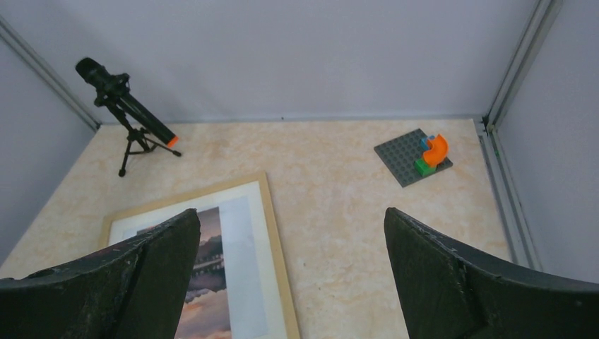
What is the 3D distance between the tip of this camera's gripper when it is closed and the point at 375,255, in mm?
491

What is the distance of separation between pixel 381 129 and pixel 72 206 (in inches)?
32.79

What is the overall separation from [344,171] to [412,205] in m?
0.172

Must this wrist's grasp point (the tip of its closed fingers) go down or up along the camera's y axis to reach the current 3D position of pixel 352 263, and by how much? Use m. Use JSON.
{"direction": "down", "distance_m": 0.158}

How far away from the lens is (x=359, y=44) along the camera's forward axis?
0.678m

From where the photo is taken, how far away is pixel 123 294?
0.269 ft

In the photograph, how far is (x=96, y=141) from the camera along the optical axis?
0.942m

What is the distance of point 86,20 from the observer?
0.721 m

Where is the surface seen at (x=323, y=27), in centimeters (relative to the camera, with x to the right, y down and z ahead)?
(5.0, -31.2, 65.7)

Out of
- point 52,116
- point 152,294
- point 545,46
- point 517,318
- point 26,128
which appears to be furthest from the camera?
point 52,116

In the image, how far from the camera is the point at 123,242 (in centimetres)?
9.6

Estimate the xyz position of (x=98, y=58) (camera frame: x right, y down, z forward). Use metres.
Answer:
(-0.536, -0.302, 0.804)

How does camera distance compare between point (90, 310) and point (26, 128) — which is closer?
point (90, 310)

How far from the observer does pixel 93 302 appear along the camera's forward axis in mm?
70

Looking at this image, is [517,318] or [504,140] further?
[504,140]

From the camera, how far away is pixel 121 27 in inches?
28.44

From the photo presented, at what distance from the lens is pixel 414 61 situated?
2.263ft

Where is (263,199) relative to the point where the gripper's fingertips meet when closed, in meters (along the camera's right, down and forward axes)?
(-0.080, 0.044, 0.562)

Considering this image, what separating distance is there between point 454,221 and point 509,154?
0.239m

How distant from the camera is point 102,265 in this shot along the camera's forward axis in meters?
0.078

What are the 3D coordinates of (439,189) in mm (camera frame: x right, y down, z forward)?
(302, 39, 657)

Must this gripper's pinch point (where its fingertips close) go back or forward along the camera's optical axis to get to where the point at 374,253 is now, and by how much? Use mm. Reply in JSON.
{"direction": "forward", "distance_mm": 447}

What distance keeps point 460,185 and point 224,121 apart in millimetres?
647

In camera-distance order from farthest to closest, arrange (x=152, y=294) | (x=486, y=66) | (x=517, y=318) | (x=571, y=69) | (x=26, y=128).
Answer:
(x=26, y=128) > (x=486, y=66) > (x=571, y=69) > (x=152, y=294) > (x=517, y=318)

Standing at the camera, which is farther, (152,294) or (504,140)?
(504,140)

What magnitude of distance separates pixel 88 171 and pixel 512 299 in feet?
3.379

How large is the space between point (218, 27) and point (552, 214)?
0.767m
